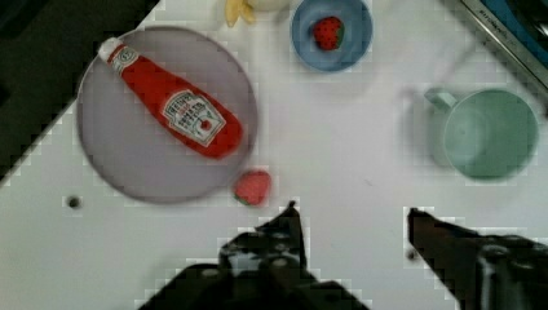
Q1. the camera and the ketchup bottle @ column 177, row 111 less than 80 cm apart?
(A) Yes
(B) No
A1. (A) Yes

Q2. the camera and the spot at pixel column 168, row 80 less than 20 cm apart?
(A) Yes
(B) No
A2. (B) No

Q3. the camera and the spot at pixel column 124, row 253 less than 80 cm apart?
(A) No
(B) Yes
A3. (B) Yes

Q4. the camera and the spot at pixel column 291, row 80 less than 100 cm apart?
(A) Yes
(B) No
A4. (A) Yes

Q5. the camera and the spot at pixel column 263, row 35 less than 27 cm apart?
(A) Yes
(B) No
A5. (B) No

Q6. the camera and the spot at pixel column 169, row 70 less than 100 cm apart?
(A) Yes
(B) No
A6. (A) Yes

Q7. For this image, determine the depth of the spot at pixel column 45, row 160.
(A) 57.8 cm
(B) 32.5 cm
A7. (A) 57.8 cm

